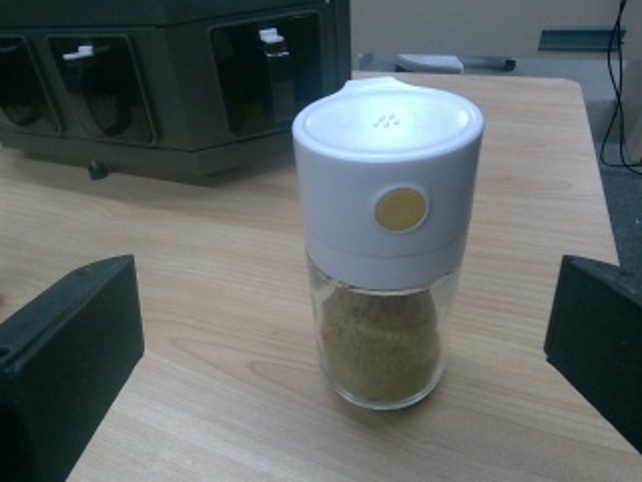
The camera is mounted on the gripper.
the button jar camera range: 14.3 cm.
required jaw opening for the button jar: 5.7 cm.
the button jar measured length: 14.5 cm.
